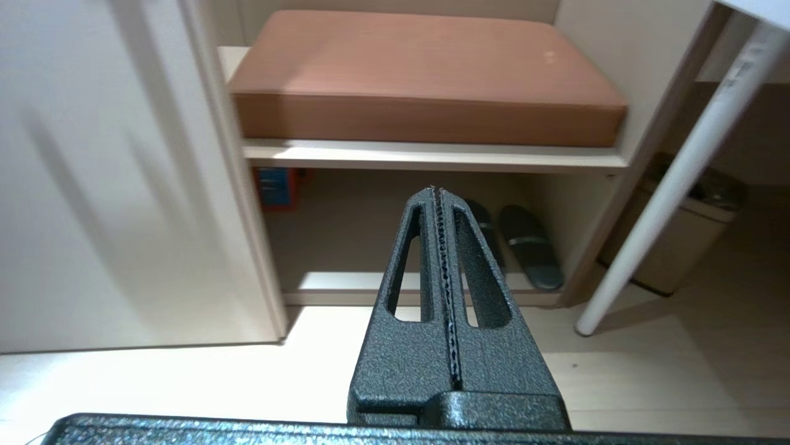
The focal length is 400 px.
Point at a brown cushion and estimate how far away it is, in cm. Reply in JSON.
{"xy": [371, 76], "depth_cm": 70.4}
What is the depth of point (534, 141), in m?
0.730
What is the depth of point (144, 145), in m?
0.542
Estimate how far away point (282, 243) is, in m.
1.026
